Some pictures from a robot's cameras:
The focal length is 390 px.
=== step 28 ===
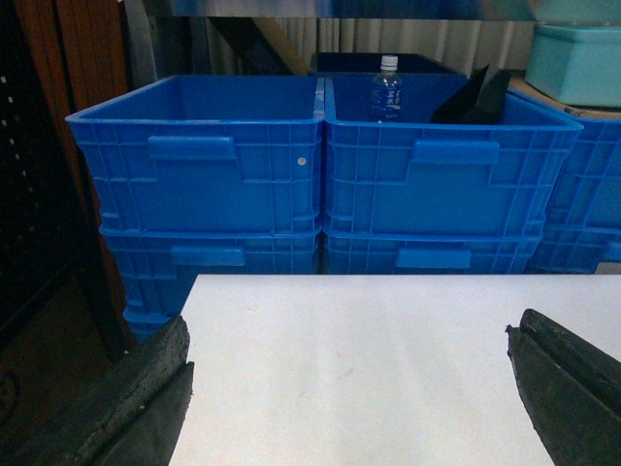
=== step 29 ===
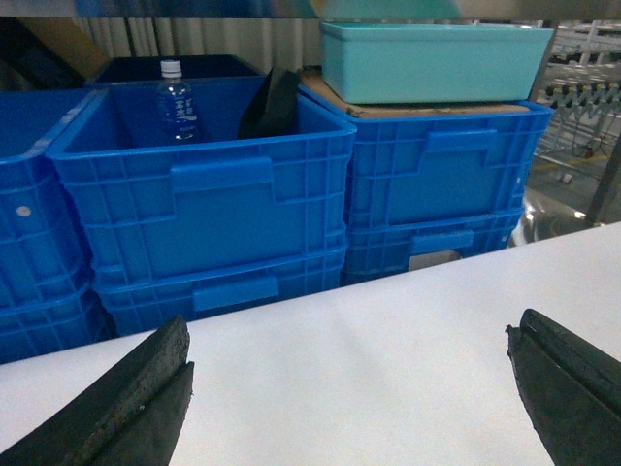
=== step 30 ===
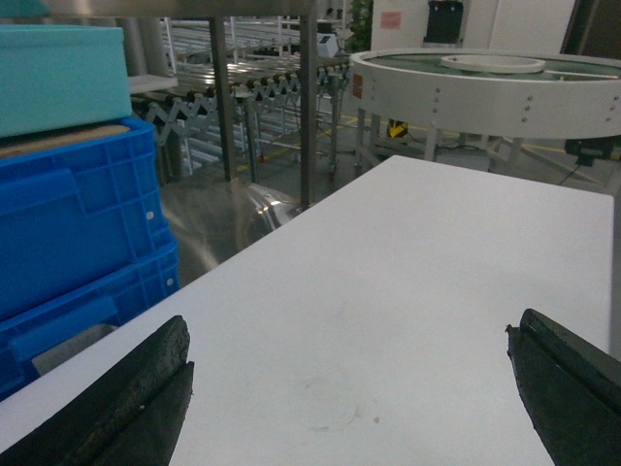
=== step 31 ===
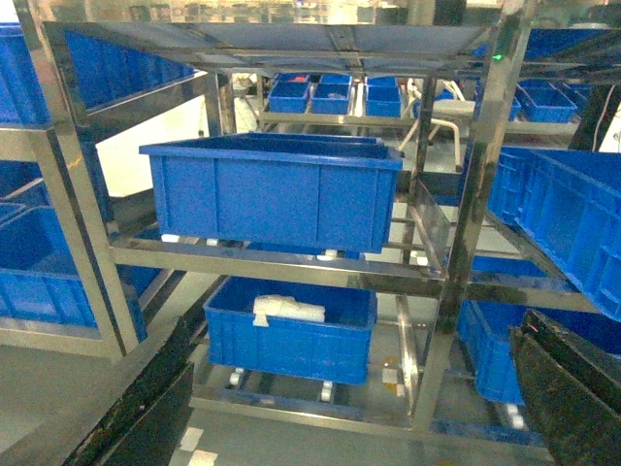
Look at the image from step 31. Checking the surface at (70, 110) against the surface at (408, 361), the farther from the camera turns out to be the surface at (408, 361).
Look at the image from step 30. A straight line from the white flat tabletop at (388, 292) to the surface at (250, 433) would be 0.258 metres long.
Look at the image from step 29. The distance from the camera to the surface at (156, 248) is 0.435 metres.
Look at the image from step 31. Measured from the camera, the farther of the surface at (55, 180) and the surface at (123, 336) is the surface at (123, 336).
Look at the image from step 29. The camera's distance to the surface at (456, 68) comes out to 0.568 metres.
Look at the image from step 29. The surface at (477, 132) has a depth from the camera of 0.525 metres.
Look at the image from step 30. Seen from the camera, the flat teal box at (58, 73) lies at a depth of 0.431 metres.
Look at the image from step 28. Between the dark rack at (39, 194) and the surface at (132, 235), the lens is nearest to the surface at (132, 235).
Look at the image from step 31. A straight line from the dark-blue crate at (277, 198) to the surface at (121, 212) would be 0.355 metres long.
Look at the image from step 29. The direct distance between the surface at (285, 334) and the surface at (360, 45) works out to 0.393 metres.
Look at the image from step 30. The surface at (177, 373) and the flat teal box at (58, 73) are 0.475 metres apart.
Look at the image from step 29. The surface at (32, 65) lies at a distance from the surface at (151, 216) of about 0.948 metres.
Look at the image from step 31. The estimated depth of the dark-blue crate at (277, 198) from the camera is 0.703 metres.
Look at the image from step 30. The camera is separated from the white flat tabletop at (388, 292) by 0.526 metres.
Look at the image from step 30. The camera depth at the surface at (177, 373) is 0.095 metres.
